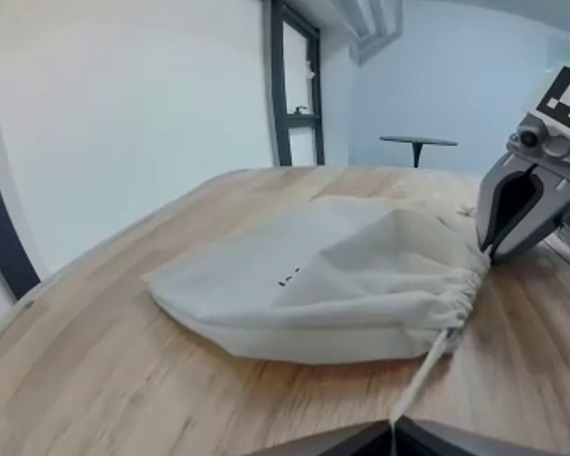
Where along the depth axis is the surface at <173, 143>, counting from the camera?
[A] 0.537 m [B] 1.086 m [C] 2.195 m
[B]
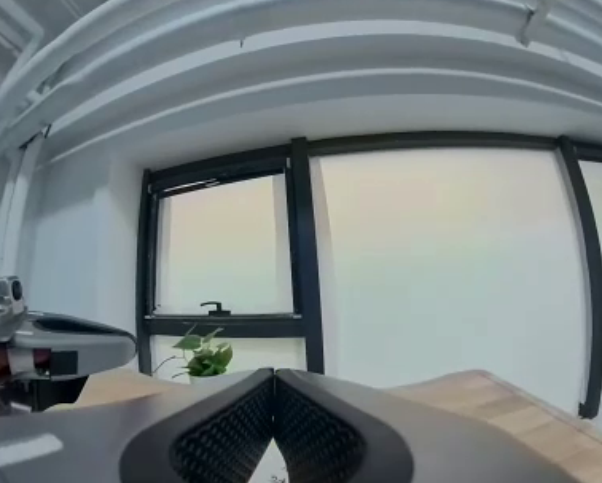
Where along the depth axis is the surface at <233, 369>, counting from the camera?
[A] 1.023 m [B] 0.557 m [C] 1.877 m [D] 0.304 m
[A]
